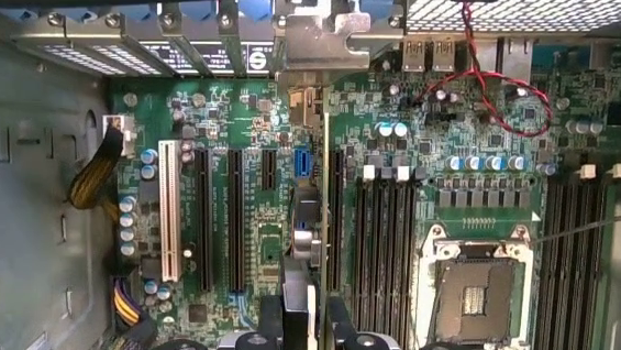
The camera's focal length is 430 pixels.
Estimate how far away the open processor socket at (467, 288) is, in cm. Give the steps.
Physical size ≈ 7.8 cm
Opposite edges: (415, 286), (531, 292)
Size in pixels = √((531 − 415)² + (292 − 286)²) = 116 px
Distance = focal length × physical size ÷ size in pixels = 430 × 7.8 ÷ 116 = 28.9 cm
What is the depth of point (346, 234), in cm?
27.7
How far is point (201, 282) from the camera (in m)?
0.271
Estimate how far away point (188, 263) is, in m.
0.277
